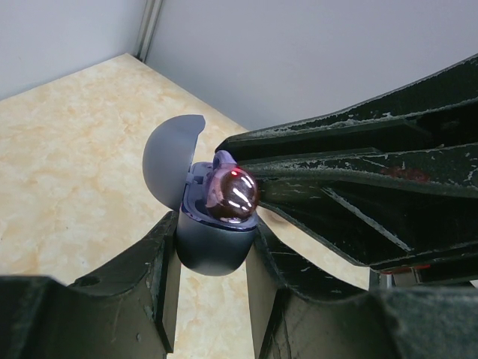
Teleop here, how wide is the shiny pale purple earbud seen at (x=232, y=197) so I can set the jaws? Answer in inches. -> Maybe 0.7 inches.
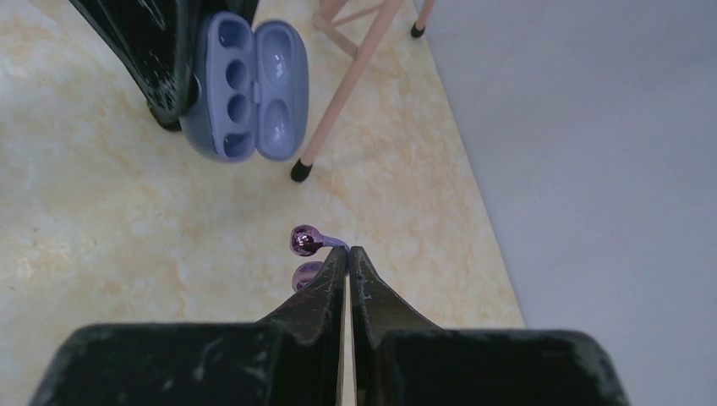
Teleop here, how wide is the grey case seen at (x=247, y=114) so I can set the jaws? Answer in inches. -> Maybe 1.9 inches.
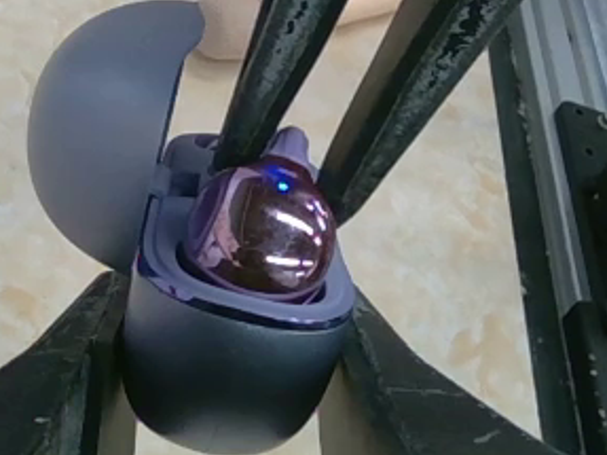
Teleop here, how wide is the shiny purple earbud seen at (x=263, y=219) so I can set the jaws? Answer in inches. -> Maybe 0.6 inches.
